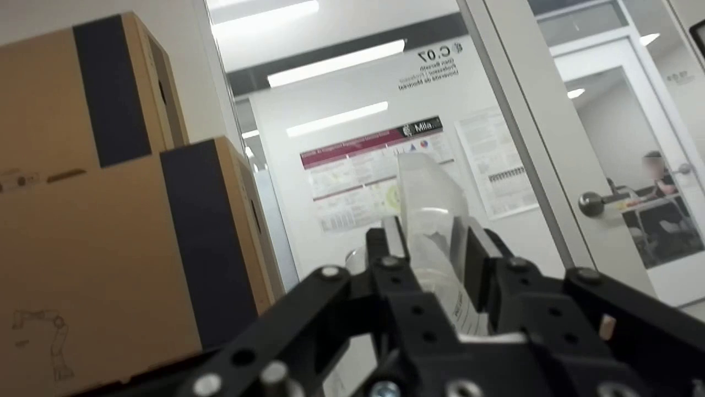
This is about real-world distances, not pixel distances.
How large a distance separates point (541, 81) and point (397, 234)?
1737mm

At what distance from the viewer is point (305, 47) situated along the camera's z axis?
7.671 ft

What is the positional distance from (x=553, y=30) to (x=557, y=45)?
0.345 feet

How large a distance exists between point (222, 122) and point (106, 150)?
37.84 inches

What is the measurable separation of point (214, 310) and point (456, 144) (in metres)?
1.71

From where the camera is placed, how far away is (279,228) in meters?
2.14

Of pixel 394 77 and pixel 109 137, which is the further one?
pixel 394 77

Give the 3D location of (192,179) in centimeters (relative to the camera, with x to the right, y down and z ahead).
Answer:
(-39.5, -4.8, 100.3)

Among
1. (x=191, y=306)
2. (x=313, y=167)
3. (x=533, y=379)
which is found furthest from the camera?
(x=313, y=167)

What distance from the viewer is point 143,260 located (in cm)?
96.1

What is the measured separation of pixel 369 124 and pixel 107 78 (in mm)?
1417

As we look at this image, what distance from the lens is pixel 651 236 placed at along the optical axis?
2462 mm

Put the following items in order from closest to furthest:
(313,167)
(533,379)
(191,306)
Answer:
(533,379)
(191,306)
(313,167)

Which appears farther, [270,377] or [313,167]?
[313,167]

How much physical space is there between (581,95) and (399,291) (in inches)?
116.55

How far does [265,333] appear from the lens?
96 mm

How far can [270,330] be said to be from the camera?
0.10 m

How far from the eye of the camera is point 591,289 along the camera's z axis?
0.11 meters

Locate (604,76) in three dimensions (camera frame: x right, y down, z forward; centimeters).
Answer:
(163.5, -79.2, 261.9)

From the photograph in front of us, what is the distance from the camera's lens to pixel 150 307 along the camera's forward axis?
94.6cm

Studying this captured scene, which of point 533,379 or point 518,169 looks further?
point 518,169

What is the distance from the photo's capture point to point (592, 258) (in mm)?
1503

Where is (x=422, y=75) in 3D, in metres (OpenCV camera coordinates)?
(0.410, -0.719, 2.354)
